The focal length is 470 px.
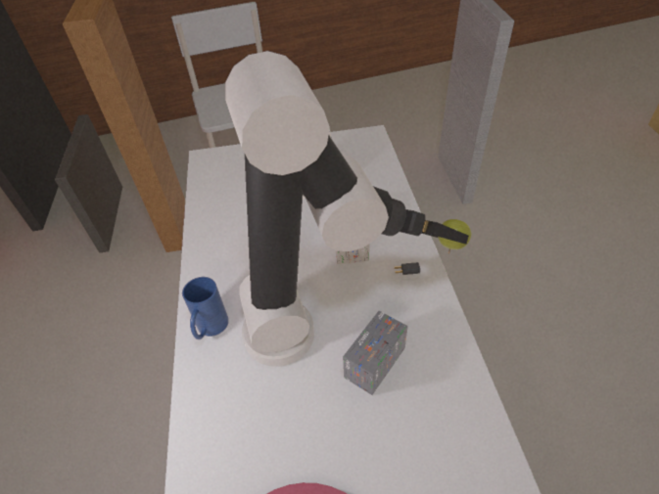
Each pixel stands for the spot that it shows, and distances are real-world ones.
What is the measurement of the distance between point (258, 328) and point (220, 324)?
0.168 meters

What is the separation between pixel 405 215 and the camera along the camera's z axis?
2.632ft

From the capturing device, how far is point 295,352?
89.7 cm

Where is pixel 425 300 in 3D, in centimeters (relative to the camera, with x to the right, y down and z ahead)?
(20.3, 11.4, 100.3)

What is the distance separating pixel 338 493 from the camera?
74.0 centimetres

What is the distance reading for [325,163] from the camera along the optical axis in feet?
2.134

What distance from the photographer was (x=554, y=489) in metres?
1.584

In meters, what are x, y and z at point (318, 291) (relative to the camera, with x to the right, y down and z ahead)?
(-0.024, 0.097, 1.035)

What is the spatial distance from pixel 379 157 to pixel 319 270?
1.464 feet

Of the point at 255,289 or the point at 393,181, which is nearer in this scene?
the point at 255,289

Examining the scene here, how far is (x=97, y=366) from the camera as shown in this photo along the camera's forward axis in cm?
199.5

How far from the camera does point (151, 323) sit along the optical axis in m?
2.132

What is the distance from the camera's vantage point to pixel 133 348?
2.045m

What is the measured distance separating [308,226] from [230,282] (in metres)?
0.241

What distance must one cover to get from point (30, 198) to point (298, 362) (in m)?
2.251

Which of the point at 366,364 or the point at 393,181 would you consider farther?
the point at 393,181
